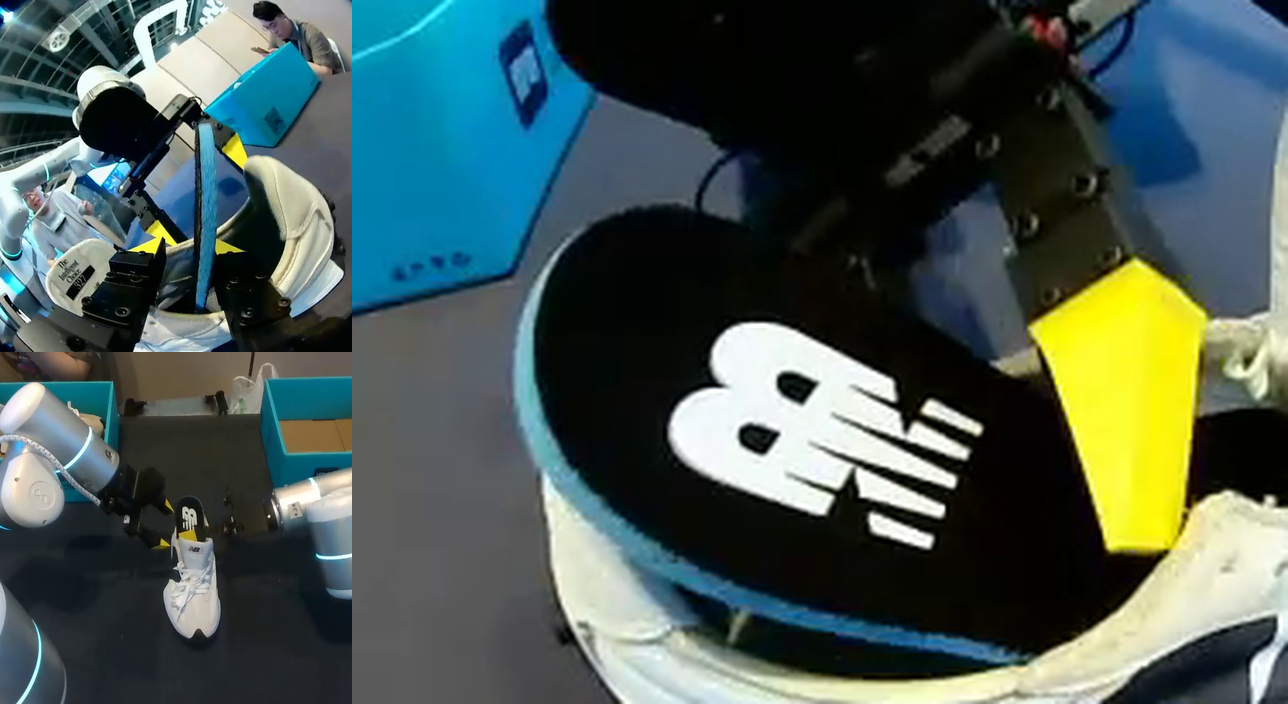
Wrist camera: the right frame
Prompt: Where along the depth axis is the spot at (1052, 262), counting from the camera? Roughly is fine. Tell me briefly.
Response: That's 12cm.

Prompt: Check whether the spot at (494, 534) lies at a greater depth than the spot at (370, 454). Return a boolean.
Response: False

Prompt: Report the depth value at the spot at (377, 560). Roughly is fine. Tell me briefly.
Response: 24cm.

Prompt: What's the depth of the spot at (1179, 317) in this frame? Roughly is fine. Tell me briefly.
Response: 11cm from the camera.

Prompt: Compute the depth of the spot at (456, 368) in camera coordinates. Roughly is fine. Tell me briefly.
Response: 31cm, roughly.

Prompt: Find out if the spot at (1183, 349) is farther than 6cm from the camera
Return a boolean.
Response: True

